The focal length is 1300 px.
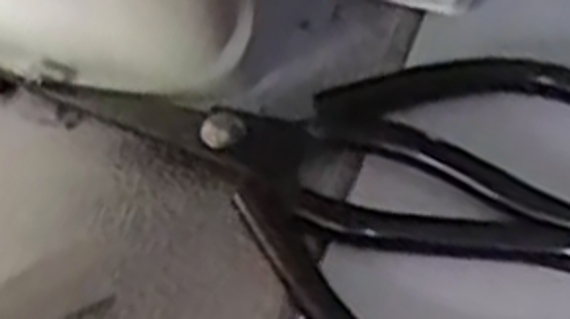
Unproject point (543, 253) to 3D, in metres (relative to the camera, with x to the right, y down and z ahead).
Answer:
(0.064, 0.023, 0.319)

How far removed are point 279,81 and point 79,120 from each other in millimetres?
57

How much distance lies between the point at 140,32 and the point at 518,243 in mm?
114

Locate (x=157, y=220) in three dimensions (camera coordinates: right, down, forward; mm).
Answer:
(-33, 16, 347)

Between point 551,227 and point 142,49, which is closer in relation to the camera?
point 551,227

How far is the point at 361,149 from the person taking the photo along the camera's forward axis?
34.9 centimetres

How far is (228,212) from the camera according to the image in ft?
1.125

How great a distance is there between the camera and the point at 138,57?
1.171 feet

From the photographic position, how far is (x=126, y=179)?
1.171 ft

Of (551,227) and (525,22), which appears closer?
(551,227)

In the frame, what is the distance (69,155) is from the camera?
14.36 inches

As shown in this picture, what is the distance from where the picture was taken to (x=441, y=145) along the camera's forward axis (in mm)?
343

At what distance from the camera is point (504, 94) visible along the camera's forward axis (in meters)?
0.356

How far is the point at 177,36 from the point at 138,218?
0.161ft

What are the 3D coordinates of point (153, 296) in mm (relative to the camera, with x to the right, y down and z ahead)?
(-32, 34, 331)

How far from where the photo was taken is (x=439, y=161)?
341 millimetres

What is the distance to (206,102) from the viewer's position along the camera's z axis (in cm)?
36.7

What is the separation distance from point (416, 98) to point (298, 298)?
0.232ft

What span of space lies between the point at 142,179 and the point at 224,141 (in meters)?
0.026

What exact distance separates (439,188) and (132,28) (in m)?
0.091
